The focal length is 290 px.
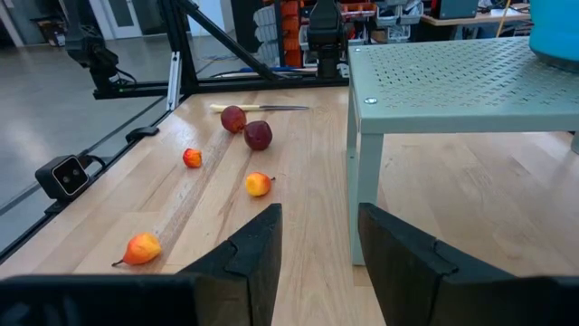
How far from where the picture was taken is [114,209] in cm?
37.8

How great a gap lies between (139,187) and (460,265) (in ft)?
1.422

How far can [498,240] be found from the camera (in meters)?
0.289

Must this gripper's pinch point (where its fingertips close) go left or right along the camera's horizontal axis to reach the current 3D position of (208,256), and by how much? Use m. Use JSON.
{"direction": "left", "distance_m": 0.029}

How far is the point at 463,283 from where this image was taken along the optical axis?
52 millimetres

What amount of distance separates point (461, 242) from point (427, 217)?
0.042 metres

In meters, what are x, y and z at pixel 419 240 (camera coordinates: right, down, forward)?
(0.032, 0.019, 0.074)

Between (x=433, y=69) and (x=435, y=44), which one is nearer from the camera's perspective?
(x=433, y=69)

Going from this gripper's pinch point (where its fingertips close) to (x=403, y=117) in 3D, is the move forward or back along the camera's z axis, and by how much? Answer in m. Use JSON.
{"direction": "forward", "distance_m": 0.078}

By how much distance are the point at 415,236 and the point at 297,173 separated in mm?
341

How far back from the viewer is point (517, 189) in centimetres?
34.9

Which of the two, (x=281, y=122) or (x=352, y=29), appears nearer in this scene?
(x=281, y=122)

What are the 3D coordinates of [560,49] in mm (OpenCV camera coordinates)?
(212, -92, 232)

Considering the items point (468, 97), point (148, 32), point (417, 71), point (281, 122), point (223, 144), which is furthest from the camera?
point (148, 32)

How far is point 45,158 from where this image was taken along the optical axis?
210.9 cm

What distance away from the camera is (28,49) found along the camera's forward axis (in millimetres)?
5089

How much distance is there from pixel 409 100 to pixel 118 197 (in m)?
0.384

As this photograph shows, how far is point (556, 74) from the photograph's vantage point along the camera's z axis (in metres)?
0.231

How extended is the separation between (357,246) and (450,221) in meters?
0.124

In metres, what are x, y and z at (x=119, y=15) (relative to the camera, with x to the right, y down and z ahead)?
(-2.741, -2.395, 4.678)

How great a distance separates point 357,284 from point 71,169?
40.0 centimetres

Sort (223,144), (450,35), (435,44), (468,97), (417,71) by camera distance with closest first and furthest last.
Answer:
(468,97), (417,71), (435,44), (223,144), (450,35)

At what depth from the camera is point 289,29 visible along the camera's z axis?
2.571 m

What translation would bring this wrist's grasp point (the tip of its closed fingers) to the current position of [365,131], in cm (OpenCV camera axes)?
(3.8, -4.1, 8.7)

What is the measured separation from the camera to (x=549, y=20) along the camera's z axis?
9.21 inches

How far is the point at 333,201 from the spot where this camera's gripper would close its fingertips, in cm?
25.6

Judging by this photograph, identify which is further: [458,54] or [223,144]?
[223,144]
